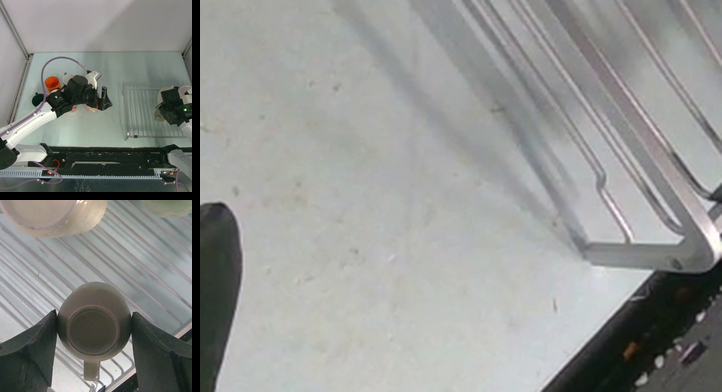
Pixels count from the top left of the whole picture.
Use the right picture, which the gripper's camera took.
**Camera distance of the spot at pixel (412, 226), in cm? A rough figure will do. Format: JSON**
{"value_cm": 38}

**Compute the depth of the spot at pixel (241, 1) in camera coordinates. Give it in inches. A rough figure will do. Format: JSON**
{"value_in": 14}

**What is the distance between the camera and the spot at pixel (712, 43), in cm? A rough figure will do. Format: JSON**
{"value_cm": 45}

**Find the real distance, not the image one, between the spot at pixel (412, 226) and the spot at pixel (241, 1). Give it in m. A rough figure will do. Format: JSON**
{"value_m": 0.12}

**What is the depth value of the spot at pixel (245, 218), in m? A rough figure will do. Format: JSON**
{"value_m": 0.35}

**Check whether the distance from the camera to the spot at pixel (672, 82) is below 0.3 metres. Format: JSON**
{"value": false}

